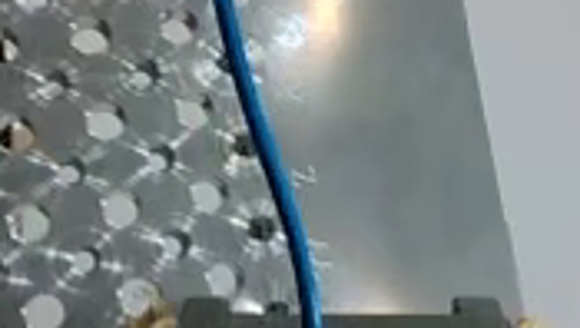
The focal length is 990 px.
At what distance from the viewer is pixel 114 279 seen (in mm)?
221

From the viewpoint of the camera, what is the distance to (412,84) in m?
0.245

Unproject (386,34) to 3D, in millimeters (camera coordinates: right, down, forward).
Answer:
(24, -32, 246)

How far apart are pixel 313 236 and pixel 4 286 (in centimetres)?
7.0

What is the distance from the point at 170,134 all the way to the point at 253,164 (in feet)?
0.066

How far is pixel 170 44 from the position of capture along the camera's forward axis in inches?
9.16

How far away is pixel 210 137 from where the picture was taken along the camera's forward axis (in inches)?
9.11

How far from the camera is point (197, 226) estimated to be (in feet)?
0.745

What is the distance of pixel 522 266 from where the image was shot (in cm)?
24.8

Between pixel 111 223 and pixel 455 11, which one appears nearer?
pixel 111 223

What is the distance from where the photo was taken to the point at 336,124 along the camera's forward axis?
239 millimetres

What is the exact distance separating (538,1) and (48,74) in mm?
128

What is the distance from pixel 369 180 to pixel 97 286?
0.224ft

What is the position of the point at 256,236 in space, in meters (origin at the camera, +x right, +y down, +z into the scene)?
(-0.008, 0.017, 0.230)

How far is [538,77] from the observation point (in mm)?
261

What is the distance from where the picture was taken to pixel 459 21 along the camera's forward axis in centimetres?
25.1

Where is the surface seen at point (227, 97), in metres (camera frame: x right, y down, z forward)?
(-0.015, -0.015, 0.234)

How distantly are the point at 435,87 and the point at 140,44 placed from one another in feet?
0.237

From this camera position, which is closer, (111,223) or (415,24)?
(111,223)

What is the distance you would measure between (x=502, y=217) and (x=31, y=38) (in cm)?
11.9
